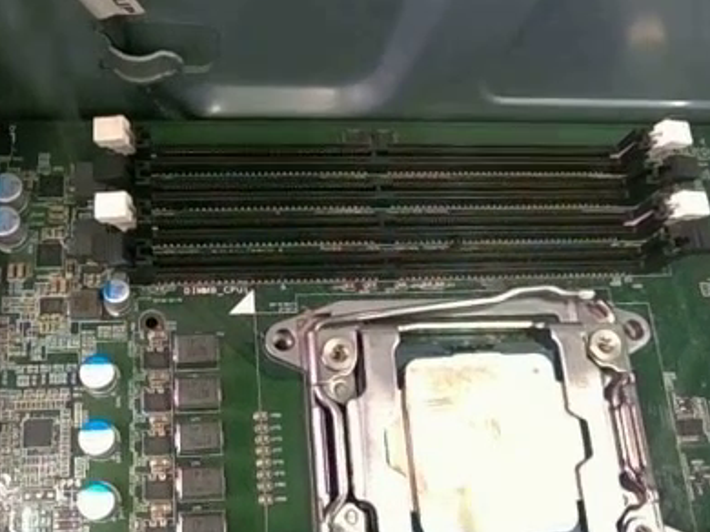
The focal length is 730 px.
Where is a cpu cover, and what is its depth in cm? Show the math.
Pixel: (324, 398)
Edge pixels: (312, 468), (646, 437)
Size in pixels = √((646 − 312)² + (468 − 437)²) = 335 px
True size ≈ 8.3 cm
Depth = focal length × true size ÷ size in pixels = 730 × 8.3 ÷ 335 = 18.1 cm
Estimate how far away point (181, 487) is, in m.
0.16
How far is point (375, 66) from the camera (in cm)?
18.5
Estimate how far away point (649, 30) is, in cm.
17.4
